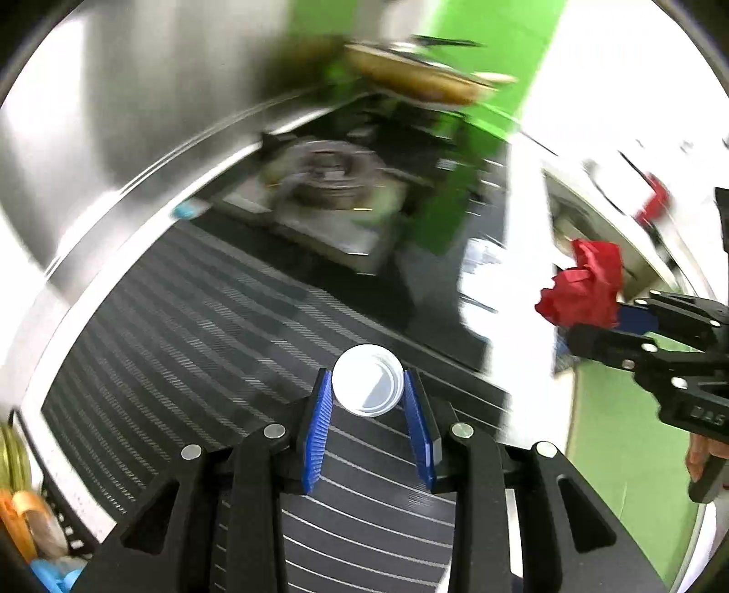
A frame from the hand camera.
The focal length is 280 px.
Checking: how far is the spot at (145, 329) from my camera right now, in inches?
8.3in.

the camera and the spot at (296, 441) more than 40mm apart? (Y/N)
Y.

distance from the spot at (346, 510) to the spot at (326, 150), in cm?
39.1cm.

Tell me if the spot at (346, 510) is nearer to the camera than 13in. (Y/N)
Y.

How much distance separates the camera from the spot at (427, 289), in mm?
288mm.

